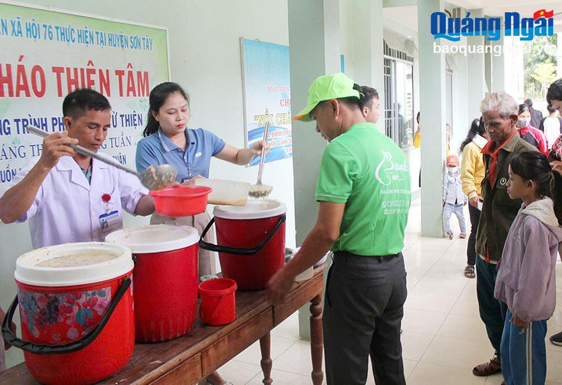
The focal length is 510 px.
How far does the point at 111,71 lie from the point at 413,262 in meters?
3.55

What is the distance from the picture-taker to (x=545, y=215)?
2.28 m

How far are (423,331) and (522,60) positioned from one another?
65.2ft

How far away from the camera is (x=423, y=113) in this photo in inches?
245

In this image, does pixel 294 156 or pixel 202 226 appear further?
pixel 294 156

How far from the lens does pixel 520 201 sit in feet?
8.52

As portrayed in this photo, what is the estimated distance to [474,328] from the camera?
3584 millimetres

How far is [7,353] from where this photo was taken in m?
2.57

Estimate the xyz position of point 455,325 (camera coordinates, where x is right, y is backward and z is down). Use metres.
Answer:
(1.24, -3.63, 0.95)

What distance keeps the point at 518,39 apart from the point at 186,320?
14823 millimetres

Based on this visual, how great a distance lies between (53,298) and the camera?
116 centimetres

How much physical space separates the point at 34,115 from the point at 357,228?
1754 millimetres

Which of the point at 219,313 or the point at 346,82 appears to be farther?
the point at 346,82

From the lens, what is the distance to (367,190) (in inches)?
71.6

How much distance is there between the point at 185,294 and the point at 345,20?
16.9 feet

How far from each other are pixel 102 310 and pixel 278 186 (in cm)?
375

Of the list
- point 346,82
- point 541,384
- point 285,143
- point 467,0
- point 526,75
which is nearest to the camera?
point 346,82

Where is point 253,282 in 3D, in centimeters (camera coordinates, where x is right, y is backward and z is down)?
(-10, -188, 33)

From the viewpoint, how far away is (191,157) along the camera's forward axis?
2.46 meters

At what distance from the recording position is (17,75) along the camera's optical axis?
248 centimetres

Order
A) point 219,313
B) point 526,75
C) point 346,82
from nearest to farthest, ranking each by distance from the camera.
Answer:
point 219,313 → point 346,82 → point 526,75

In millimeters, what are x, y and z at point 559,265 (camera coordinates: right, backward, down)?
(2721, -5012, 712)

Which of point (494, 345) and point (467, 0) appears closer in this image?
point (494, 345)
